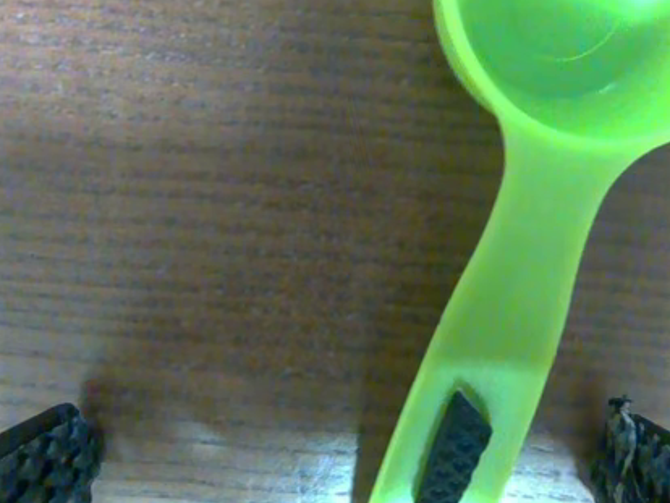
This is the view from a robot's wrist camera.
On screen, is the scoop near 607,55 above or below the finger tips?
above
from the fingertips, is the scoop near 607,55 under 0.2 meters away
yep
